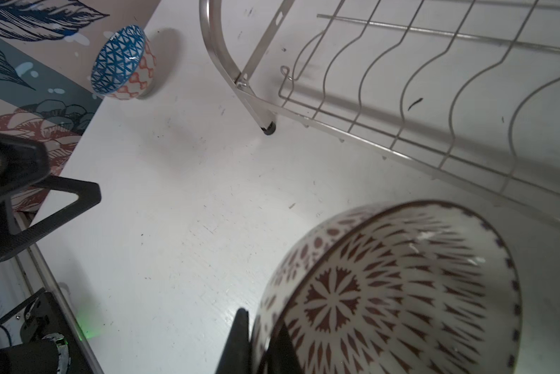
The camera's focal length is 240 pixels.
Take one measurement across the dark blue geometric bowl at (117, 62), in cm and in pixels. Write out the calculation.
Physical size ≈ 11.8 cm
Opposite edges: (95, 91), (141, 28)
Size in the image = √((141 - 95)² + (91 - 28)²) = 78 px
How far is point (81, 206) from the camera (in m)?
0.186
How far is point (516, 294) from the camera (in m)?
0.096
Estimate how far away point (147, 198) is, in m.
0.342
